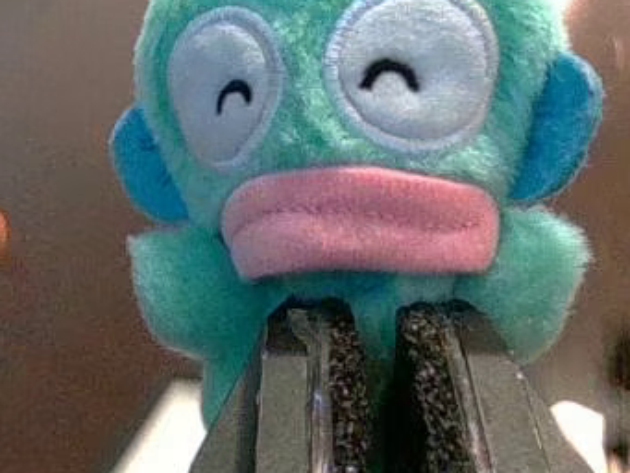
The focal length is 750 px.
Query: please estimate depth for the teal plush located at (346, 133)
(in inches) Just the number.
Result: 3.8
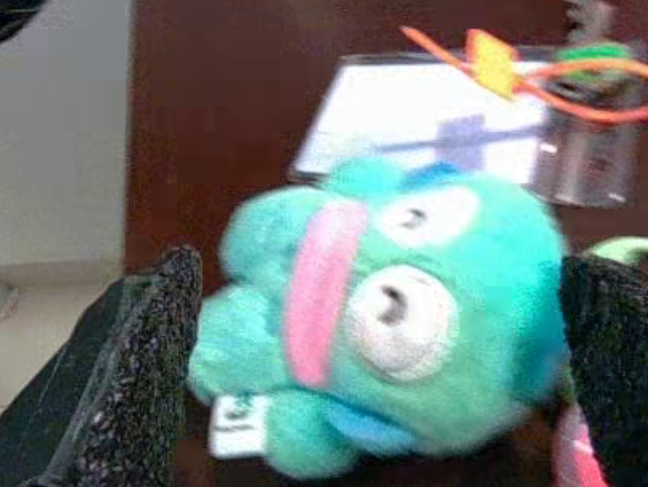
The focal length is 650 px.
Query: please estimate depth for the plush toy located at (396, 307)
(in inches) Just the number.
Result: 5.3
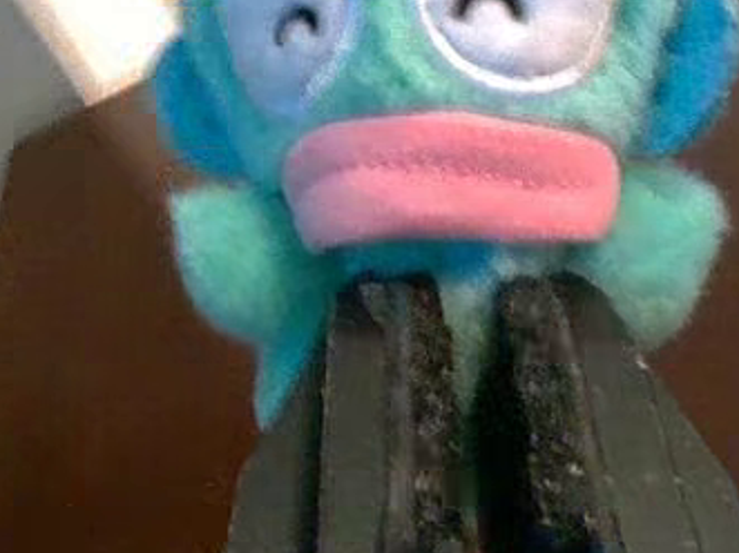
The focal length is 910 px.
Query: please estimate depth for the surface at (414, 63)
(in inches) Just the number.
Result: 3.5
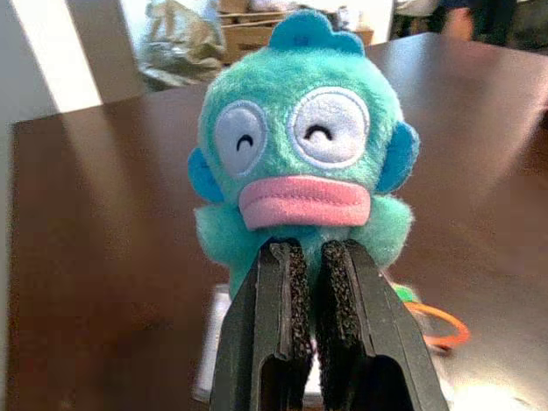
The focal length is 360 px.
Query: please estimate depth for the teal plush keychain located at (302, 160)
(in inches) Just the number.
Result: 3.8
